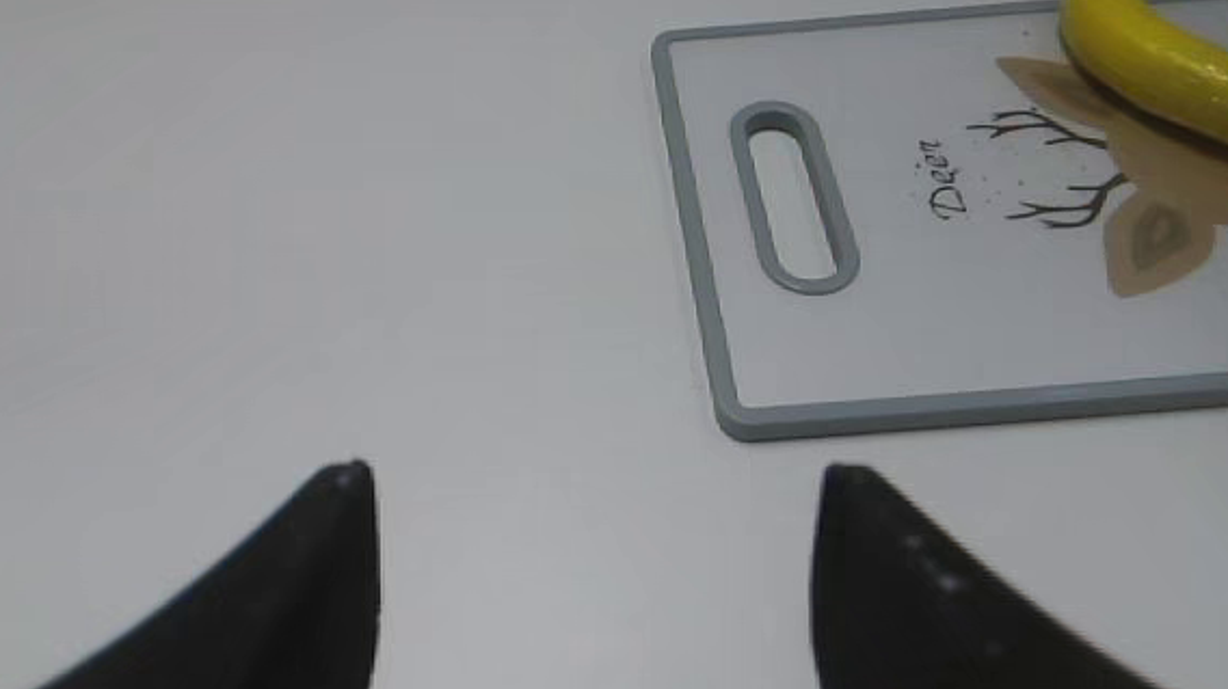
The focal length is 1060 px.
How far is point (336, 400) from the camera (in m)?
0.40
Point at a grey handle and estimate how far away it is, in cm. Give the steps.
Position in the image: (788, 119)
Edges: (749, 212), (836, 185)
Apparent size = sqrt((836 - 749)**2 + (212 - 185)**2) = 91 px
True size ~ 4.0 cm
Depth = focal length * true size / apparent size = 1060 * 4.0 / 91 = 46.6 cm
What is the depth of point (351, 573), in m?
0.11
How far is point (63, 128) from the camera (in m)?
0.51
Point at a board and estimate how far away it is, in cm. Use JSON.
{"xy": [1047, 251], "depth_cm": 42.3}
